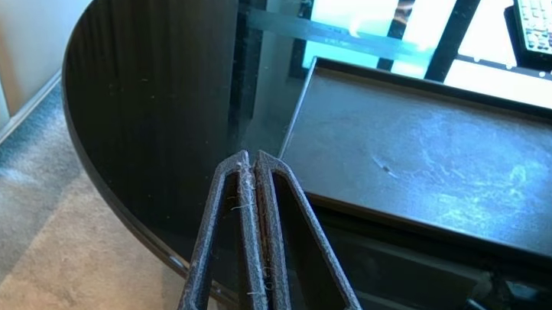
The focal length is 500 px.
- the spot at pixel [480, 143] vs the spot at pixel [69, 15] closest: the spot at pixel [480, 143]
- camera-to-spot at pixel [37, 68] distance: 1.006 metres
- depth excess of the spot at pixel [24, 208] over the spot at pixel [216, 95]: 0.361 metres
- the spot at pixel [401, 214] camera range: 0.503 metres
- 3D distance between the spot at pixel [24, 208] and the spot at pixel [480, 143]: 0.845 metres
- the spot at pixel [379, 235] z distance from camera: 0.484 metres
